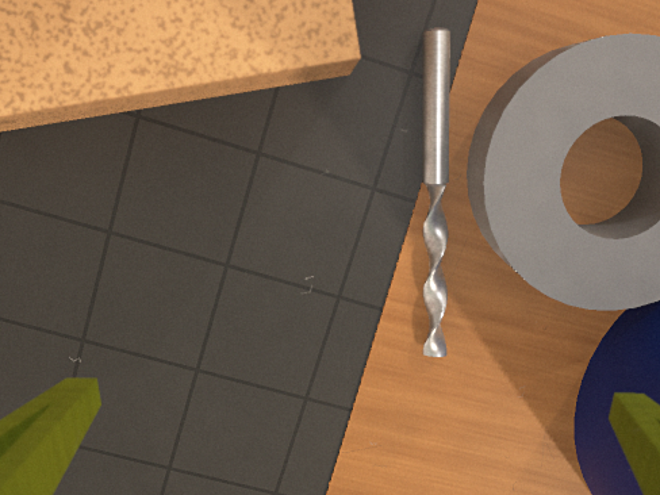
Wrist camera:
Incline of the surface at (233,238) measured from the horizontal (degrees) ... 0°
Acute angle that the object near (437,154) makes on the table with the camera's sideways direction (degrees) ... 88°
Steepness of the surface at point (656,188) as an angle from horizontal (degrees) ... 90°
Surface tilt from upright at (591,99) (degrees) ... 90°
